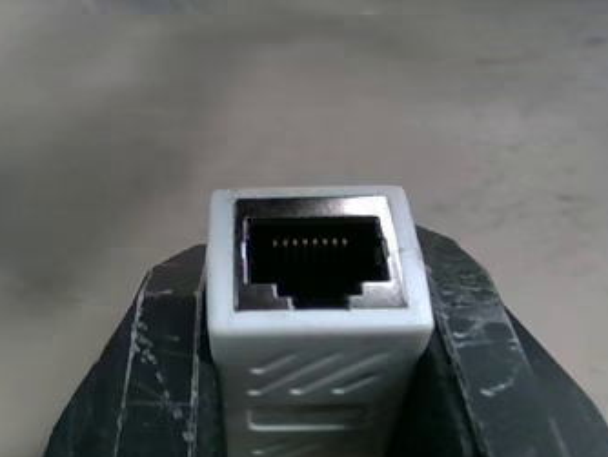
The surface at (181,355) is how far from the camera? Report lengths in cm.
7 cm
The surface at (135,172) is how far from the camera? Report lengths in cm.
12 cm
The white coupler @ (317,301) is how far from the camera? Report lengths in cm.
7 cm
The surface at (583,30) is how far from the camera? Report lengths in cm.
15 cm
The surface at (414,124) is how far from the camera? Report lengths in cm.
13 cm
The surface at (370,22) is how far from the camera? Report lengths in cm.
15 cm
